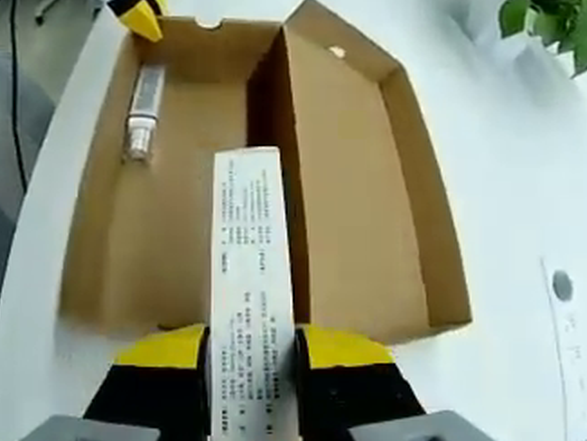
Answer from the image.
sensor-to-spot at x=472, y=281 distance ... 36.2 cm
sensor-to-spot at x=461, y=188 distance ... 41.3 cm
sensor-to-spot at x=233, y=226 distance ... 13.0 cm
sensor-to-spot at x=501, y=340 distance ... 33.8 cm
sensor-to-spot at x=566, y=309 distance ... 36.9 cm
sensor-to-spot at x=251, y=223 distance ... 13.1 cm
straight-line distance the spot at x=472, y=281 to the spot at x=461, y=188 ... 11.1 cm
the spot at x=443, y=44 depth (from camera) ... 54.8 cm
